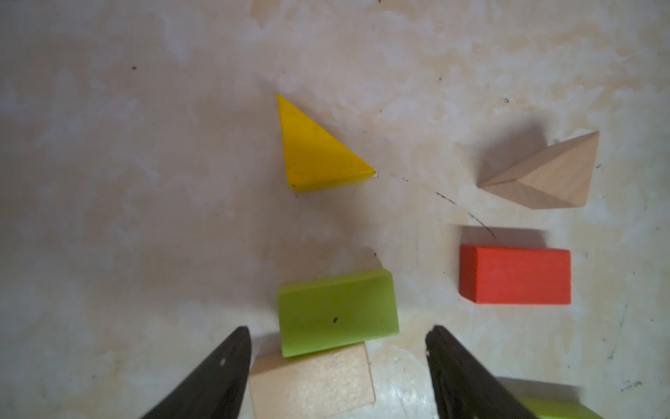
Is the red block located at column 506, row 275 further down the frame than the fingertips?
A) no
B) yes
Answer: A
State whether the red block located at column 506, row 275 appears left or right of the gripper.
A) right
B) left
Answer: A
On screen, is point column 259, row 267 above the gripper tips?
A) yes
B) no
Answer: A
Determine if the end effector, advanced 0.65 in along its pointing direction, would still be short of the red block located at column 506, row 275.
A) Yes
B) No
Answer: A
